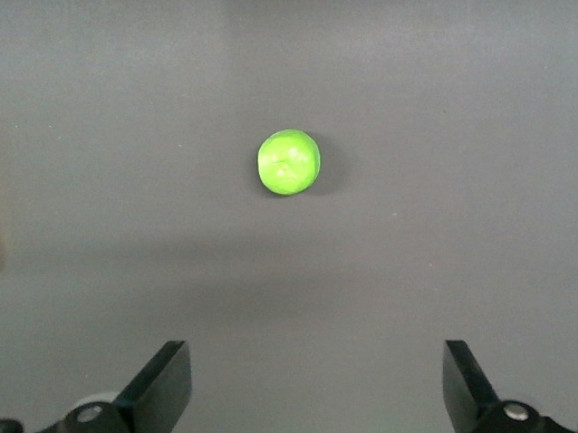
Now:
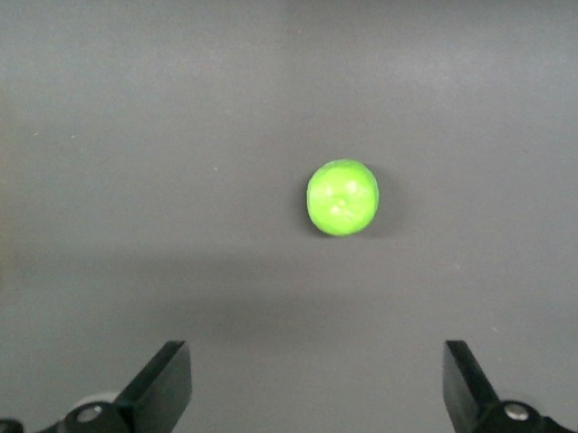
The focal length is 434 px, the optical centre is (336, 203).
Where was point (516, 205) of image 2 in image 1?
[440, 159]
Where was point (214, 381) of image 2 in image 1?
[196, 327]
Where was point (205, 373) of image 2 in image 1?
[188, 321]
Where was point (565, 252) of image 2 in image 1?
[484, 196]
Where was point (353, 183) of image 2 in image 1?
[294, 149]
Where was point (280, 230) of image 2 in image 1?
[240, 194]
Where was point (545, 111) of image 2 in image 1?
[458, 75]
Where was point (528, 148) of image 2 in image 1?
[446, 109]
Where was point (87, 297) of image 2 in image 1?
[79, 265]
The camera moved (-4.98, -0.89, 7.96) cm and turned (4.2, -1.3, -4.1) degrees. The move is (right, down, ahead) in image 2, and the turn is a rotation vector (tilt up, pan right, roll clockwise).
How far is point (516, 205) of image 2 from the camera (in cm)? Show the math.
Same point in image 1: (440, 159)
Lens distortion: small
With the camera's turn undone = (440, 159) rotated by (-4.2, 1.3, 4.1) degrees = (452, 199)
Parallax in x = 452 - 516 = -64 px
Pixels from centre = 452 - 336 = 116 px
Depth = (focal length * move right - pixels from centre * move ahead) / parallax = (434 * (-4.98) - 116 * 7.96) / (-64) = (-2161.32 - 923.36) / (-64) = -3084.68 / (-64) = 48.2 cm
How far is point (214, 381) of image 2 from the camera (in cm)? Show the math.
Same point in image 1: (196, 327)
Lens distortion: small
With the camera's turn undone = (196, 327) rotated by (-4.2, 1.3, 4.1) degrees = (194, 351)
Parallax in y = 351 - 381 = -30 px
Pixels from centre = 351 - 203 = 148 px
Depth = (focal length * move down - pixels from centre * move ahead) / parallax = (434 * (-0.89) - 148 * 7.96) / (-30) = (-386.26 - 1178.08) / (-30) = -1564.34 / (-30) = 52.1 cm
